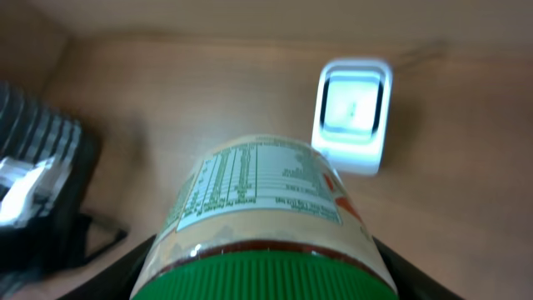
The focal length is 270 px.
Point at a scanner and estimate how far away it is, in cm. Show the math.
Position in the image: (354, 112)
Edge pixels: (343, 170), (358, 59)
Size in the image = √((358 - 343)² + (170 - 59)²) = 112 px
True size ≈ 14.9 cm
Depth = focal length · true size / size in the image = 270 · 14.9 / 112 = 35.9 cm
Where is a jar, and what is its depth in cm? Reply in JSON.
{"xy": [266, 217], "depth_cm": 5.9}
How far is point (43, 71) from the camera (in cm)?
72.7
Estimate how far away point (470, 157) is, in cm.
33.7
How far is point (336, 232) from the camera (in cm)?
6.2
